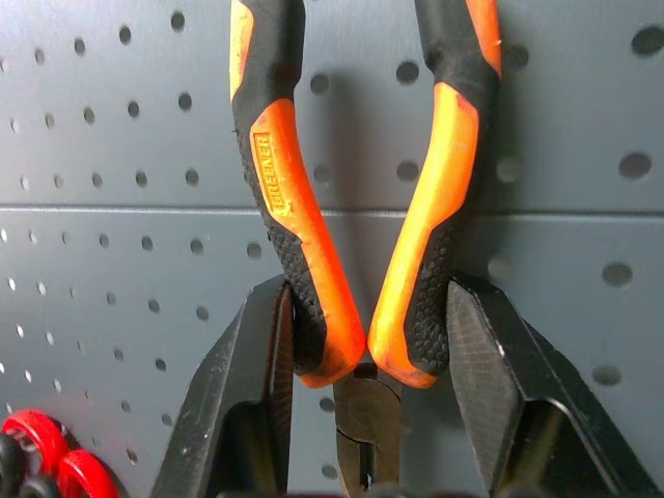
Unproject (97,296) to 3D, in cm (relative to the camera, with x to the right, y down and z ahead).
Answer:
(-9.3, 1.8, 16.4)

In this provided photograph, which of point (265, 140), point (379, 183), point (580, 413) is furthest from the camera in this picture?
point (379, 183)

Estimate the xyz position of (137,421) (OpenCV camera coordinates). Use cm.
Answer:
(-7.9, 7.1, 17.0)

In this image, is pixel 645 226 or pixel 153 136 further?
pixel 153 136

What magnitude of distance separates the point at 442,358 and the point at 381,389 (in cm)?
1.6

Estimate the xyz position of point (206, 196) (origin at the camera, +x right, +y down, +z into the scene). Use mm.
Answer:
(-39, -18, 132)

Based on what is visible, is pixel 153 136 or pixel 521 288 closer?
pixel 521 288

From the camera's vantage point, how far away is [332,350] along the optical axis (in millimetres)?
88

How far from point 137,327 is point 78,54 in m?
0.102

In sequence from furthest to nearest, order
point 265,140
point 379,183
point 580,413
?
point 379,183 > point 265,140 > point 580,413

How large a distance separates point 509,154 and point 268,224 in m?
0.058

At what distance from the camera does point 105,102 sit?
5.64 inches

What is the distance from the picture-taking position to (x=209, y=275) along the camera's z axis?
13.7 cm

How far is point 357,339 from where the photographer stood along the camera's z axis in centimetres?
8.9

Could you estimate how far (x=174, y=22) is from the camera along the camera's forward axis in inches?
4.96

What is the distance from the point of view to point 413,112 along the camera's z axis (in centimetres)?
10.2

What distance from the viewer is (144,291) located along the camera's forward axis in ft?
0.498

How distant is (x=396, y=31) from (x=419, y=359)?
0.079 metres

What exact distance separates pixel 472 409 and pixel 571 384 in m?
0.021

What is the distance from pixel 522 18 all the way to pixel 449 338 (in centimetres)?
7.3

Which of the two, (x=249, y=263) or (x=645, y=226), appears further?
(x=249, y=263)

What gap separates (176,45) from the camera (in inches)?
4.99

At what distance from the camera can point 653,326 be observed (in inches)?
3.64
